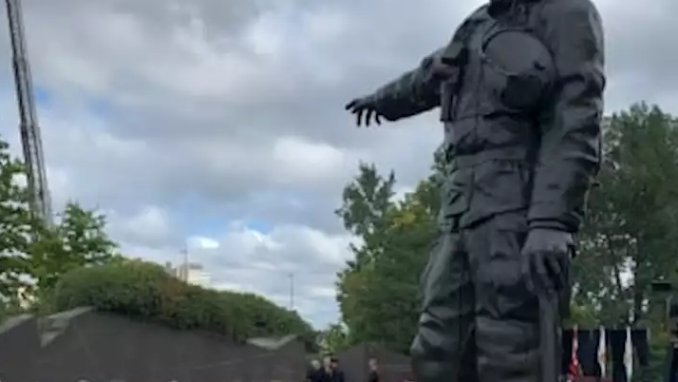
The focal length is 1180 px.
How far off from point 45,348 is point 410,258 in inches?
931

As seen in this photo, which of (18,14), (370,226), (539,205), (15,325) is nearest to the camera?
(539,205)

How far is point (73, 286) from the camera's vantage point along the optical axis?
26.5 metres

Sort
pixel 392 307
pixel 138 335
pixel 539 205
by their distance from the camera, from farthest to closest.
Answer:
1. pixel 392 307
2. pixel 138 335
3. pixel 539 205

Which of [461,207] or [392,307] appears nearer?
[461,207]

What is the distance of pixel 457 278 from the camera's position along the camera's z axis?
4584mm

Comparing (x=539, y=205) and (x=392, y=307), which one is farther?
(x=392, y=307)

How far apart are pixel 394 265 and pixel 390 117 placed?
40.9 meters

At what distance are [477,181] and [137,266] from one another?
23.5m

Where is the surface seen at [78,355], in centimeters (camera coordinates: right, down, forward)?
(-553, 350, 2477)

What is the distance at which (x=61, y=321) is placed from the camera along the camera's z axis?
80.8 ft

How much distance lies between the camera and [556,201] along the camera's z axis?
14.0 feet

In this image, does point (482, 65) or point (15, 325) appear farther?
point (15, 325)

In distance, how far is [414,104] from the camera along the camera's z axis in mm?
5168

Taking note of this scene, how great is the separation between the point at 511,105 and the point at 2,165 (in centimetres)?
2946

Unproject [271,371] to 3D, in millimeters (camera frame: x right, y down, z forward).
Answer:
(-1818, 4819, 31424)

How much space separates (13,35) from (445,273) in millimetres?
57467

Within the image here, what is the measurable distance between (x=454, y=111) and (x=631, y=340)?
27.5 meters

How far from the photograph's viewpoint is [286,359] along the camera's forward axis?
32502 millimetres

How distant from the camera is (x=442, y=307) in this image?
461 cm

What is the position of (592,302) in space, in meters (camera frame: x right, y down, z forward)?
(12.13, 5.36, 56.84)

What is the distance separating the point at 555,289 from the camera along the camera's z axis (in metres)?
4.19

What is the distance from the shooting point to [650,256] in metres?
55.9
